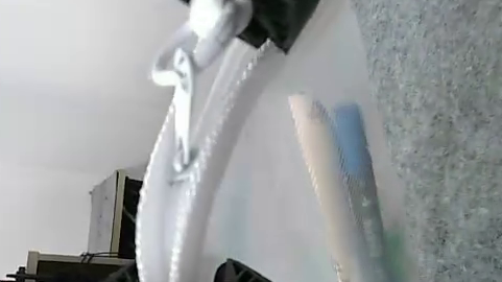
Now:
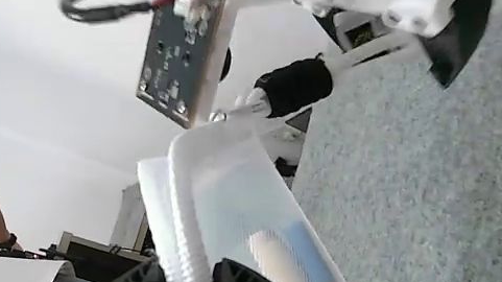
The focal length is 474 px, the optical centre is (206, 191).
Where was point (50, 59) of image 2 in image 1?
[7, 78]
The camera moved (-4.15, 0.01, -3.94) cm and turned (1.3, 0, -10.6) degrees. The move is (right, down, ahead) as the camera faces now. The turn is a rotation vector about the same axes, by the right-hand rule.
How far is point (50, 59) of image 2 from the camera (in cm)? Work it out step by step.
Match in image 1: (7, 78)
Lens distortion: small
Without the rotation = (7, 78) rotated by (-1.3, 0, 10.6) degrees = (31, 55)
Parallax in x = 31 − 50 = -19 px
Pixels from centre = 31 − 206 = -175 px
Depth = (focal length × move right − pixels from centre × move ahead) ÷ parallax = (474 × (-4.15) − (-175) × (-3.94)) ÷ (-19) = (-1967.1 − 689.5) ÷ (-19) = -2656.6 ÷ (-19) = 139.8 cm
